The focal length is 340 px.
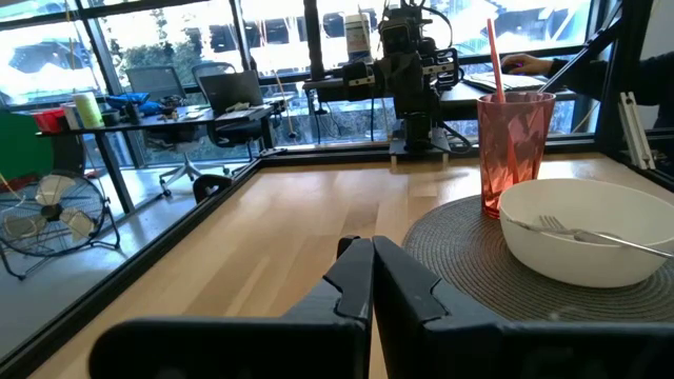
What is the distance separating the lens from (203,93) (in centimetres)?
276.3

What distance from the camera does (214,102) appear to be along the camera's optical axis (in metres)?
2.769

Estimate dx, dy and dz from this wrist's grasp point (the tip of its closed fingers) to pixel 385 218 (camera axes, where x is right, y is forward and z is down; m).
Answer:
(0.060, 0.412, 0.021)

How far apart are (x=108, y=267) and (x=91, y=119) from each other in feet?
4.050

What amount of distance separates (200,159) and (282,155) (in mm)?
3233

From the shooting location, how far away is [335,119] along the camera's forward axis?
3215mm

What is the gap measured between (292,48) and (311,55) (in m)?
2.367

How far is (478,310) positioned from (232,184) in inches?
27.13

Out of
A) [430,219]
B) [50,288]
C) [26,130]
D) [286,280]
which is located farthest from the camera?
[26,130]

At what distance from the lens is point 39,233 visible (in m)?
2.734

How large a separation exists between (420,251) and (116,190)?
11.835 feet

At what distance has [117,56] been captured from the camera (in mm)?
3642

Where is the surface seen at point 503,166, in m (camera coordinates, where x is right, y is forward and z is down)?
(0.216, 0.448, -0.034)

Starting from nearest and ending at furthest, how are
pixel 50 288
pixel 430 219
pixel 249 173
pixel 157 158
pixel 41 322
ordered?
pixel 430 219 < pixel 249 173 < pixel 41 322 < pixel 50 288 < pixel 157 158

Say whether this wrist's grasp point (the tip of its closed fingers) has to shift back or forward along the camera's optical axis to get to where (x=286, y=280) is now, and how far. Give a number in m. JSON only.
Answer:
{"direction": "forward", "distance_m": 0.295}

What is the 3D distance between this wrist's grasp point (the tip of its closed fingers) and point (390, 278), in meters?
0.031

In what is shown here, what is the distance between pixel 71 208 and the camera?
280.9 centimetres

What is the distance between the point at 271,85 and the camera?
11.242ft

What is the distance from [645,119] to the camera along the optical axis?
65.4 centimetres

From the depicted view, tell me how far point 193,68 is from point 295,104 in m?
1.166

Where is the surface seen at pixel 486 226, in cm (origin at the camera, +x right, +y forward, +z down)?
(19.7, 45.8, 4.6)

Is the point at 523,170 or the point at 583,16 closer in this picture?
the point at 523,170

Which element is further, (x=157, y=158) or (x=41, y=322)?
(x=157, y=158)

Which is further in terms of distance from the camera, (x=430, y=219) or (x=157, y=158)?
(x=157, y=158)

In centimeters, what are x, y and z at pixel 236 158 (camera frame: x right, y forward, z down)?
(-112.7, 370.5, -37.0)

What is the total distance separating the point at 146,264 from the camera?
1.526ft

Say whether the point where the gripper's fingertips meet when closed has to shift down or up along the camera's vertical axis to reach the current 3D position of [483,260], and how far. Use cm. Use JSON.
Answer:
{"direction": "down", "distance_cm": 5.9}
